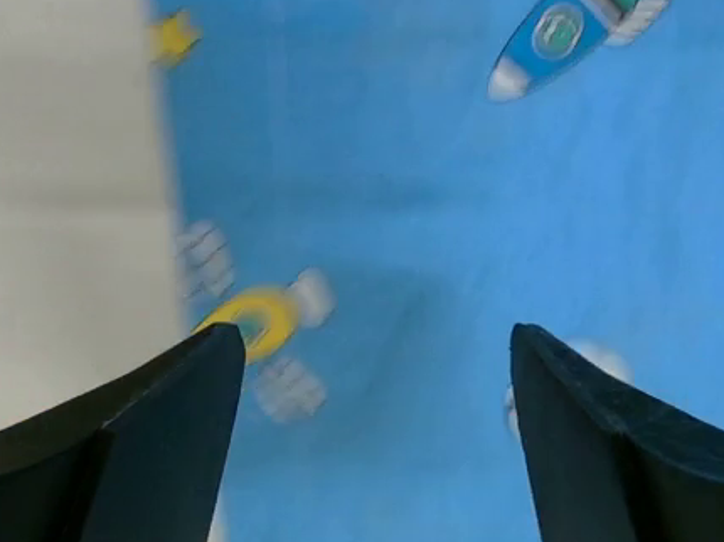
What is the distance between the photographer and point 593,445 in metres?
0.087

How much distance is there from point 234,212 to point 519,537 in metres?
0.139

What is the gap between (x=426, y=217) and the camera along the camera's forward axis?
175 millimetres

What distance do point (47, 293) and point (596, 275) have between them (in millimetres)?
152

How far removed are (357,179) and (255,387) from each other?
2.76 inches

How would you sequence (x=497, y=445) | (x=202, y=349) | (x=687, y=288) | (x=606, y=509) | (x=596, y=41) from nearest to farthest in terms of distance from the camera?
(x=606, y=509) → (x=202, y=349) → (x=596, y=41) → (x=687, y=288) → (x=497, y=445)

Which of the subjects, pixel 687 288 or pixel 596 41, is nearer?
pixel 596 41

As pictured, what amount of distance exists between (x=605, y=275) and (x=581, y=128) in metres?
0.041

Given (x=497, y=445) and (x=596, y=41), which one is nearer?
(x=596, y=41)

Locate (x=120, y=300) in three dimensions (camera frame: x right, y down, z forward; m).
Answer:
(-0.067, 0.008, 0.187)

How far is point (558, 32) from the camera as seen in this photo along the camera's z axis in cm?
15.6

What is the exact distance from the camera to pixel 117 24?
0.523 ft

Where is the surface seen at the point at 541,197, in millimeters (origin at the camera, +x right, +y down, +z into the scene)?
(47, -19, 171)

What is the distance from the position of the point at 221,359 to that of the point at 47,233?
0.245ft

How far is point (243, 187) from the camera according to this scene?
173mm

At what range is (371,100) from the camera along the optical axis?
0.538 feet

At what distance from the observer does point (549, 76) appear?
160 mm

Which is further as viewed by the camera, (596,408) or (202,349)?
(202,349)

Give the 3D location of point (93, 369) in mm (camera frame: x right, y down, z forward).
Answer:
(-78, 29, 196)

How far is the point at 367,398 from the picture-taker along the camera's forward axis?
0.196 metres

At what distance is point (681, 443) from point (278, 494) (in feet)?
0.514

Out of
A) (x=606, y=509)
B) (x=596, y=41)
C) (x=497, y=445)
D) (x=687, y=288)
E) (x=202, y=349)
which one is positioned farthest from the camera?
(x=497, y=445)

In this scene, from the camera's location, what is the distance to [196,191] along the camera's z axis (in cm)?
17.4
